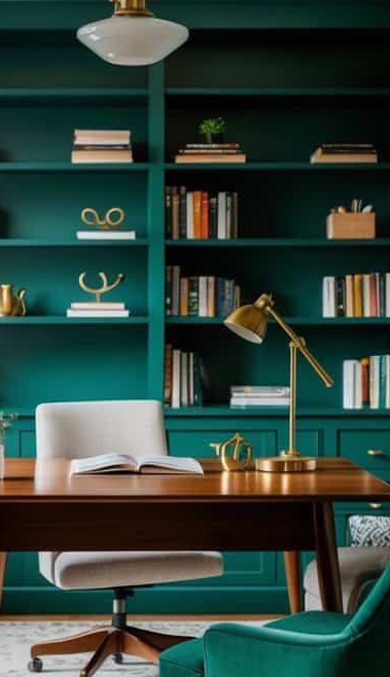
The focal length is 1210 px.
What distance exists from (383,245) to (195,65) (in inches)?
48.5

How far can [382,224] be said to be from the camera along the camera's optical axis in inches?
226

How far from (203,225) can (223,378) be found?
74cm

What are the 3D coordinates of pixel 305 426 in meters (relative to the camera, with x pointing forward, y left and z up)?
(5.26, -0.47, -0.37)

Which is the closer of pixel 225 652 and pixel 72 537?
pixel 225 652

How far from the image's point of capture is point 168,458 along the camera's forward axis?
391cm

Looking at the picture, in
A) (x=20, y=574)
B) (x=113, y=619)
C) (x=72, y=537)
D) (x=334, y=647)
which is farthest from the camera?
(x=20, y=574)

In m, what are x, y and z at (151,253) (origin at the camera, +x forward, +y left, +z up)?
(5.42, 0.19, 0.38)

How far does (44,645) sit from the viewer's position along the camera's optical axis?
4.33 m

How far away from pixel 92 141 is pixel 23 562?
1.88 metres

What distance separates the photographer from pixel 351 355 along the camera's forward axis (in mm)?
5761

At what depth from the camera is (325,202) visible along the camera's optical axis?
5.76m

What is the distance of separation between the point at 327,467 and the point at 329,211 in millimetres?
1992

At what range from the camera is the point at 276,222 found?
18.9 feet

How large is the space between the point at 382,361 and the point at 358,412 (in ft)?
1.10

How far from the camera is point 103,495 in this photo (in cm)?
338

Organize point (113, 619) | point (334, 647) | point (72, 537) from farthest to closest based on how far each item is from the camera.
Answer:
1. point (113, 619)
2. point (72, 537)
3. point (334, 647)

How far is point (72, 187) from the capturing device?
5.72 meters

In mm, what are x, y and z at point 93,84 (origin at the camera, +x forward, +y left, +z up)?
(5716, 486, 1212)

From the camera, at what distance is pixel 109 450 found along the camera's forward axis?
4475 millimetres

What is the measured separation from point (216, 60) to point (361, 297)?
1.33 m

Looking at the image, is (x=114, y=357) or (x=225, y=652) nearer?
(x=225, y=652)

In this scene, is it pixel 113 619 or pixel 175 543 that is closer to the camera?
pixel 175 543
